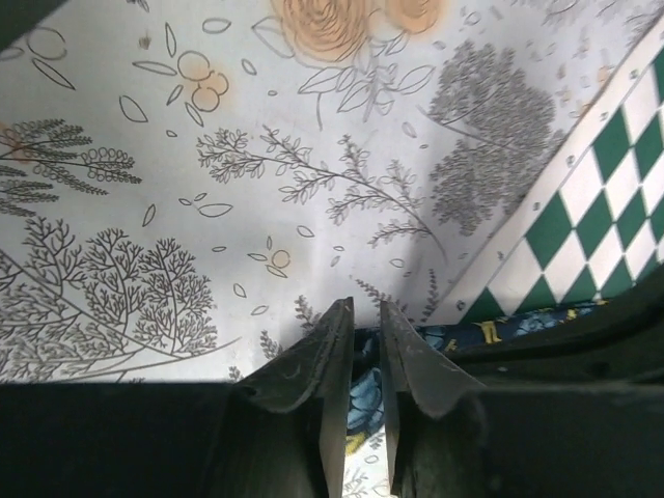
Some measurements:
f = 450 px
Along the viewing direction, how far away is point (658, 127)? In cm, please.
30 cm
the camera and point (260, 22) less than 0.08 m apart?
no
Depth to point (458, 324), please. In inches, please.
9 in
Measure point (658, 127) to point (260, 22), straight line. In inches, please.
12 in
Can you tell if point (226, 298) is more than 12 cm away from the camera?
yes
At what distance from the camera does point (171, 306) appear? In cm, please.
16 cm
